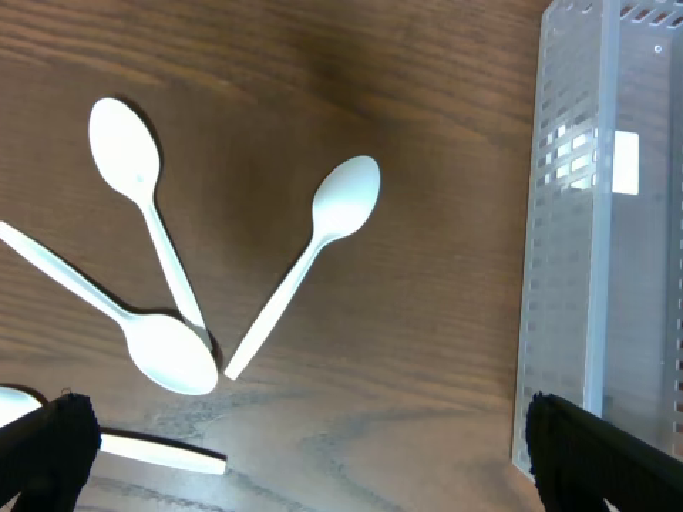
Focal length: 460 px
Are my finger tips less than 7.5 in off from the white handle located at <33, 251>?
no
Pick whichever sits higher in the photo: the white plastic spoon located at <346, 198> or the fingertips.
the white plastic spoon located at <346, 198>
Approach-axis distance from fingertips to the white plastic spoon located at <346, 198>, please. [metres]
0.218 m
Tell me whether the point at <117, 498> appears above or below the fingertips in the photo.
below
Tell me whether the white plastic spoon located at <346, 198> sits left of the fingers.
no
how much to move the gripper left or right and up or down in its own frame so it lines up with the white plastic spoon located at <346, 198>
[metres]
right 0.026 m and down 0.027 m
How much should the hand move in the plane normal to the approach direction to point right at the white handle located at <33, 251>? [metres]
left 0.169 m and down 0.050 m
